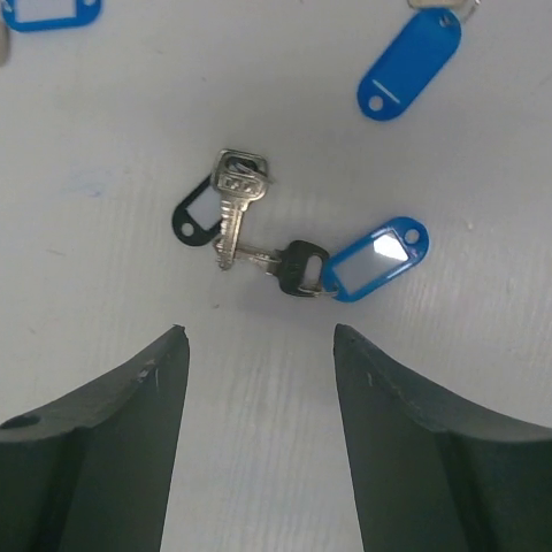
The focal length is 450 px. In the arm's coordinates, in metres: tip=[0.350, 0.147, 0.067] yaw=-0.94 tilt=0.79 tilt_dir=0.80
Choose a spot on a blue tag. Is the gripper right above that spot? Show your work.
Blue tag: at (381, 259)
Where the gripper would land: (283, 307)
Error right in the image ≈ 0.042 m
Error up in the image ≈ 0.022 m
Image right, in the arm's axes = (cos(yaw), sin(yaw)) = (cos(-0.94), sin(-0.94)) = (0.590, -0.808)
Image up, in the arm's axes = (-sin(yaw), cos(yaw)) = (0.808, 0.590)
Move = error right · image right + error up · image up = 0.042 · (0.590, -0.808) + 0.022 · (0.808, 0.590) = (0.043, -0.021) m
Goal = tip + move = (0.350, 0.147) + (0.043, -0.021) = (0.393, 0.126) m
Length of the move = √(0.043² + (-0.021)²) = 0.048 m
Lined up (within 0.02 m)? 0.048 ≥ 0.02, so no
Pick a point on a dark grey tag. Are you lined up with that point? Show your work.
Dark grey tag: at (197, 214)
Where the gripper would land: (283, 307)
Error right in the image ≈ -0.040 m
Error up in the image ≈ 0.043 m
Image right, in the arm's axes = (cos(yaw), sin(yaw)) = (cos(-0.94), sin(-0.94)) = (0.590, -0.808)
Image up, in the arm's axes = (-sin(yaw), cos(yaw)) = (0.808, 0.590)
Move = error right · image right + error up · image up = -0.040 · (0.590, -0.808) + 0.043 · (0.808, 0.590) = (0.011, 0.058) m
Goal = tip + move = (0.350, 0.147) + (0.011, 0.058) = (0.361, 0.205) m
Length of the move = √(0.011² + 0.058²) = 0.059 m
Lined up (within 0.02 m)? 0.059 ≥ 0.02, so no
